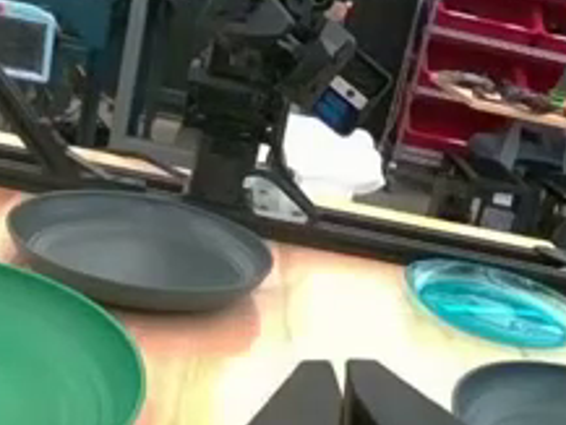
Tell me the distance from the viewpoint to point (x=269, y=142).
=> approximately 76.3 centimeters
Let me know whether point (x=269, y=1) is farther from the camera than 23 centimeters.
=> yes
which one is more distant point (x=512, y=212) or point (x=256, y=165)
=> point (x=512, y=212)
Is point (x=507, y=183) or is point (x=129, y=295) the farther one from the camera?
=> point (x=507, y=183)
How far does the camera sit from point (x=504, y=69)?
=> approximately 432.7 centimeters
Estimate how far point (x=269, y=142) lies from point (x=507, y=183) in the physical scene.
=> approximately 246.2 centimeters
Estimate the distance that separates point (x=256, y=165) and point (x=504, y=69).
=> approximately 379.0 centimeters
